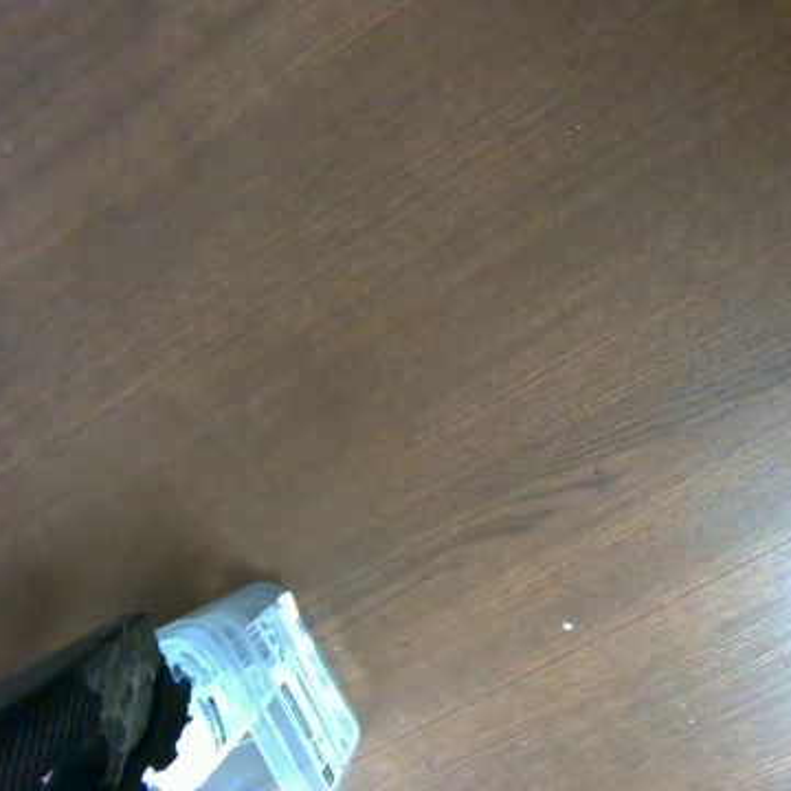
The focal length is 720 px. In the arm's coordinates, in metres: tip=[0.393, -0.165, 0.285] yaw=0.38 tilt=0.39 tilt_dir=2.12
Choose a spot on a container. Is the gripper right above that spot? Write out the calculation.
Container: at (273, 726)
Going straight down, the gripper lands at: (543, 431)
Gap right in the picture ~ -0.119 m
Gap up in the picture ~ -0.127 m
Picture right, in the arm's axes = (cos(yaw), sin(yaw)) = (cos(0.38), sin(0.38)) = (0.929, 0.371)
Picture up, in the arm's axes = (-sin(yaw), cos(yaw)) = (-0.371, 0.929)
Move = gap right * picture right + gap up * picture up = -0.119 * (0.929, 0.371) + (-0.127) * (-0.371, 0.929) = (-0.063, -0.162) m
Goal = tip + move = (0.393, -0.165) + (-0.063, -0.162) = (0.330, -0.327) m
Distance to move = sqrt((-0.063)**2 + (-0.162)**2) = 0.174 m
Lined up (within 0.02 m)? 0.174 >= 0.02, so no
